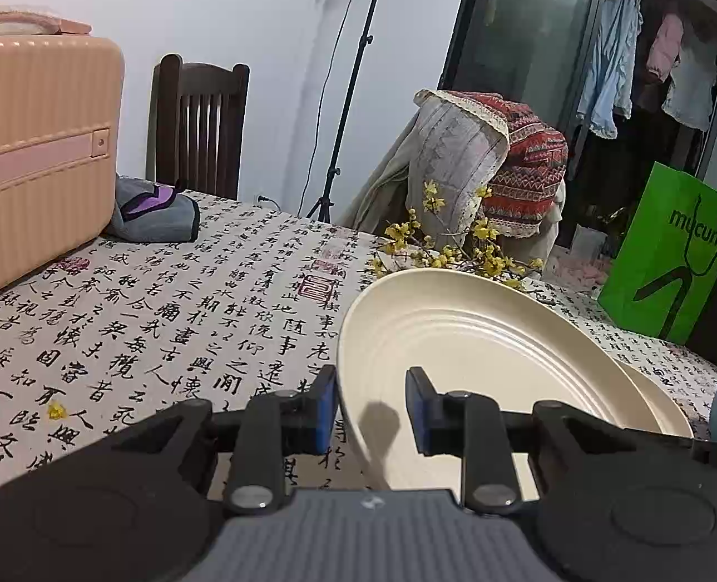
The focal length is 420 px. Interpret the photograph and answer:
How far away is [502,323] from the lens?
0.810 ft

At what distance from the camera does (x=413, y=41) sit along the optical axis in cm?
159.9

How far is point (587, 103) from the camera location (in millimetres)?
2230

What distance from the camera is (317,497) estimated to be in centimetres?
6.2

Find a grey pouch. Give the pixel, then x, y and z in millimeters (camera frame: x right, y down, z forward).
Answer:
(155,214), at (-277, -101, 511)

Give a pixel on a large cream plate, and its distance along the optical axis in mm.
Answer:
(489,337), 239 mm

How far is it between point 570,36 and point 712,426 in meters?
2.07

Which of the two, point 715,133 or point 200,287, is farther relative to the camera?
point 715,133

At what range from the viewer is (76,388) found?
25.0cm

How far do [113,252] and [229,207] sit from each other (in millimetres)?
253

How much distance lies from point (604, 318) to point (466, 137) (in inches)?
24.10

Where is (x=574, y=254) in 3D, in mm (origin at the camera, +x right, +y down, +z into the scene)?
(2004, -323, 3495)

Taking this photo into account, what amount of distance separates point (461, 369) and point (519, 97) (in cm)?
205.5

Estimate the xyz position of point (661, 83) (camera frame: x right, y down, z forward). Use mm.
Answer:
(2061, -1402, 2005)

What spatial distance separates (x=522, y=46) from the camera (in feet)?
5.59

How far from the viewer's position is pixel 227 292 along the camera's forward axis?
42.8cm

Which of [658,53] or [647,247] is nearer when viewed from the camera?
[647,247]

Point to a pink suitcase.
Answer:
[16,153]

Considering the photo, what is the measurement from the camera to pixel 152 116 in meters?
0.73

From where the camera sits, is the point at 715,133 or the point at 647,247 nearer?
the point at 647,247
